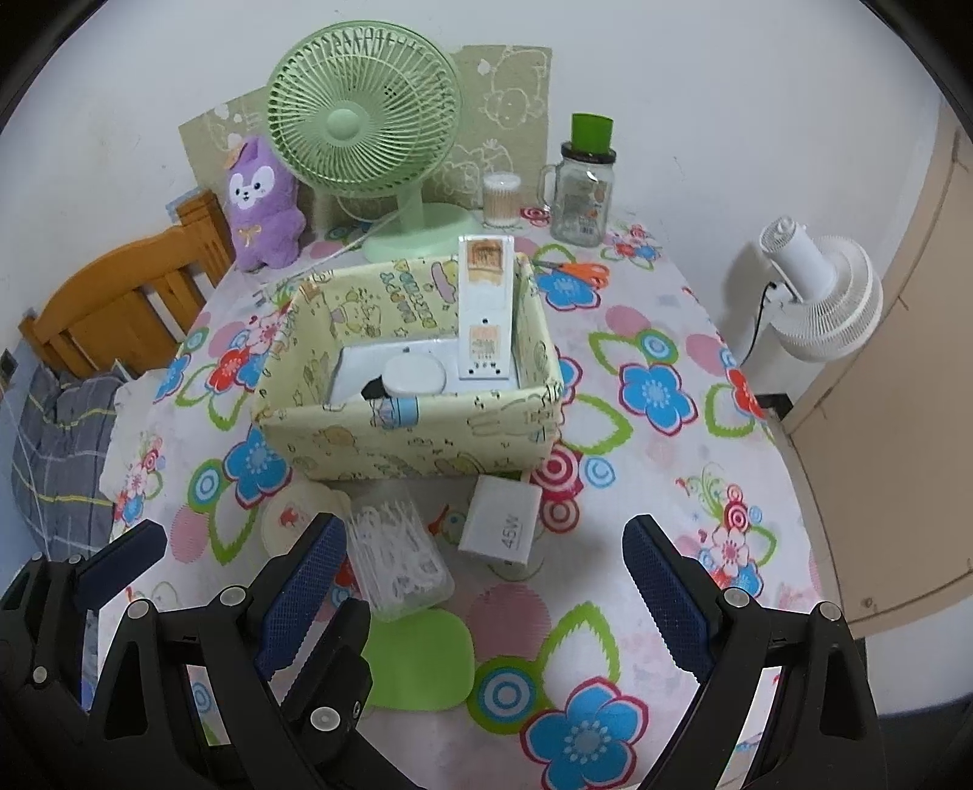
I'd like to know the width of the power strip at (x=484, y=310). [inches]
1.7 inches
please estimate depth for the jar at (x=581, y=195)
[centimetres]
40.5 centimetres
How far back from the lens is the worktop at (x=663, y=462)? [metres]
0.285 metres
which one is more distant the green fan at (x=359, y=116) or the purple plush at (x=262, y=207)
the purple plush
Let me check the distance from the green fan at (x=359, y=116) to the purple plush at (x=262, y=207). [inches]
10.2 inches
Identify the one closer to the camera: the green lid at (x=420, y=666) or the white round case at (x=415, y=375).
the green lid
